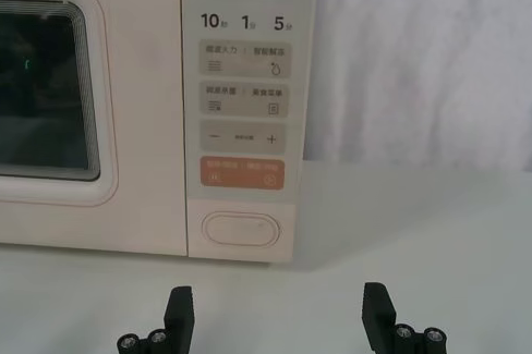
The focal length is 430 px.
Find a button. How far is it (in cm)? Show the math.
Position in the image: (226, 228)
Endpoints: (202, 226), (279, 231)
Size in pixels = √((279 − 202)² + (231 − 226)²) = 77 px
True size ≈ 5.7 cm
Depth = focal length × true size ÷ size in pixels = 430 × 5.7 ÷ 77 = 31.8 cm
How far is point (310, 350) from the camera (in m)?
0.273
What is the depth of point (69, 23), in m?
0.272
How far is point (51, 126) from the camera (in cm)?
30.4
